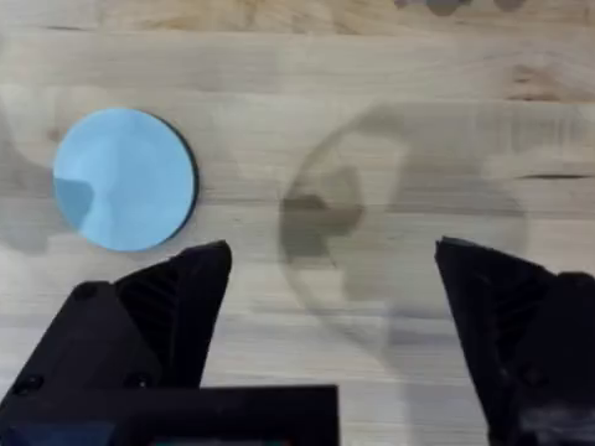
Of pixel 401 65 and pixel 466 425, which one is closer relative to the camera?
pixel 401 65

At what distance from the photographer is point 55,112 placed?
381mm

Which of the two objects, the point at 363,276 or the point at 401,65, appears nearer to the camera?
the point at 401,65

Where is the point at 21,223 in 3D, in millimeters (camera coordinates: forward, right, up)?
(399, -231, 0)

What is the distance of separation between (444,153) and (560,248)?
123mm

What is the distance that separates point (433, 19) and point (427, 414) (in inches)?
12.77

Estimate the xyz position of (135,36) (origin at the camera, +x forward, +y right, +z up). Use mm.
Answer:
(365, -127, 147)

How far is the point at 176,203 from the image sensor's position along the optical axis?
374mm

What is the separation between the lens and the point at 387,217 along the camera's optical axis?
1.194 ft

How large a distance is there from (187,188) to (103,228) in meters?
0.080

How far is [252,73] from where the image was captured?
14.15 inches

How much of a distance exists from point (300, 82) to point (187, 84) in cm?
9.0

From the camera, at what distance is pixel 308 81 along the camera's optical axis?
1.165 ft

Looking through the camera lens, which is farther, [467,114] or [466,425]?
[466,425]

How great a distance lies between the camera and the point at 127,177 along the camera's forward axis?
0.378 m

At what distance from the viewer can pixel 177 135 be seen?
0.373 m

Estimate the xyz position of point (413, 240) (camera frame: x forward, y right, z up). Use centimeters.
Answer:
(36.4, 9.5, -1.5)

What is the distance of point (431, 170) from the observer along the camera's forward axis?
35.4 centimetres

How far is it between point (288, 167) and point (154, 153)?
10.7cm

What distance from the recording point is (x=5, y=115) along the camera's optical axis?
38.6 cm

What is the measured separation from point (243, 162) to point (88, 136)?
0.126 metres
